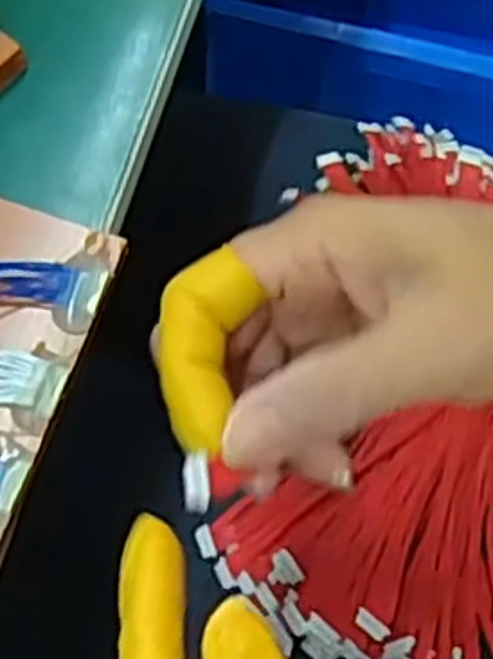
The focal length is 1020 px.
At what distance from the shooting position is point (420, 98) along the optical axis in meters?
0.739

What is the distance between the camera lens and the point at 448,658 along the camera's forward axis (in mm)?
398

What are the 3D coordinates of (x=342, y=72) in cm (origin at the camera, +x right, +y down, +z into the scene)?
(7.0, -18.6, 73.3)

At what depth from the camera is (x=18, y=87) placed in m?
0.343

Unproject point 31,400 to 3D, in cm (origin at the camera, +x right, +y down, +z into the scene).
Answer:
(-6.2, 2.0, 29.2)

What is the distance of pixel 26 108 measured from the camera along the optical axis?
341 mm

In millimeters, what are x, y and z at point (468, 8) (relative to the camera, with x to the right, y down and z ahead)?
(166, -241, 761)

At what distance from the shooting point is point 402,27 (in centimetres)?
79.0

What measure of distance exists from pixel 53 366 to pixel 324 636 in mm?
155

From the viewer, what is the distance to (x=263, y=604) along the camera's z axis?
0.406m

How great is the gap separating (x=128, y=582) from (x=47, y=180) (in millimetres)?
132

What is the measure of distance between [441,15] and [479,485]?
456mm

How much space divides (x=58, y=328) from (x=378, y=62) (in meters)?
0.476

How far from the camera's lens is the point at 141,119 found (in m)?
0.344

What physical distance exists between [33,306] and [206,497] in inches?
3.23

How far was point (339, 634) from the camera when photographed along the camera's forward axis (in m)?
0.384

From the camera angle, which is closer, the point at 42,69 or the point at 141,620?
the point at 141,620

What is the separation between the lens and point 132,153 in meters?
0.339

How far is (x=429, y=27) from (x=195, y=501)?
1.978ft
